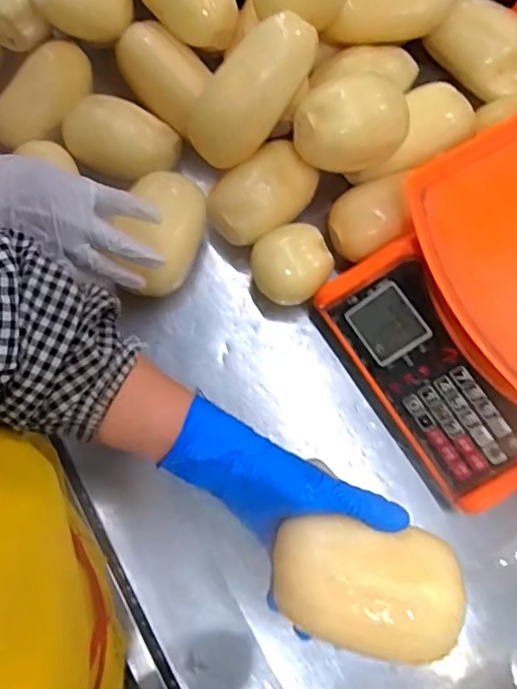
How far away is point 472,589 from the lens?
0.493m

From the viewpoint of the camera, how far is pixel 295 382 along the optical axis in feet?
1.779

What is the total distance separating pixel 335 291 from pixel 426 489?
199 millimetres

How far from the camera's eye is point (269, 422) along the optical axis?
1.734 feet

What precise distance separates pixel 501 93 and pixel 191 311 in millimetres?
404

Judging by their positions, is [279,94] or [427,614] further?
[279,94]

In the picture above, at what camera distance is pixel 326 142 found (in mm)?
497

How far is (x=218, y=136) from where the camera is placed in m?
0.523

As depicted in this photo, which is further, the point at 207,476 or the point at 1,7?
the point at 1,7

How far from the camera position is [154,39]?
561 millimetres

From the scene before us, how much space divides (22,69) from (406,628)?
0.597 metres

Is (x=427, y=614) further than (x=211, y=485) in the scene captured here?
No

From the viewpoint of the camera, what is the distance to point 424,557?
358 millimetres

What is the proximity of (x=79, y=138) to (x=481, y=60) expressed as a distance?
16.94 inches

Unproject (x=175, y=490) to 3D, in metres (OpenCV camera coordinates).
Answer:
(-0.081, 0.138, 0.518)

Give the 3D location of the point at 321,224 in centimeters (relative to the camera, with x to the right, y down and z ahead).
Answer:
(6.5, -13.1, 60.2)

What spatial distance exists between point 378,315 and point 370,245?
0.070 meters

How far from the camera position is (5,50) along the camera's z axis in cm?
55.8

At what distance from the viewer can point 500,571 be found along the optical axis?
0.485 metres

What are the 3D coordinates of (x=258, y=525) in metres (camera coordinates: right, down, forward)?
(-0.002, 0.130, 0.405)

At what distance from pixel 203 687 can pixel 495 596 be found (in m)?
0.252

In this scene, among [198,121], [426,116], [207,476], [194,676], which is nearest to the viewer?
[207,476]

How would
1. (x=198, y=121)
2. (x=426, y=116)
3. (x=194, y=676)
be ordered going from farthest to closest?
(x=426, y=116), (x=198, y=121), (x=194, y=676)
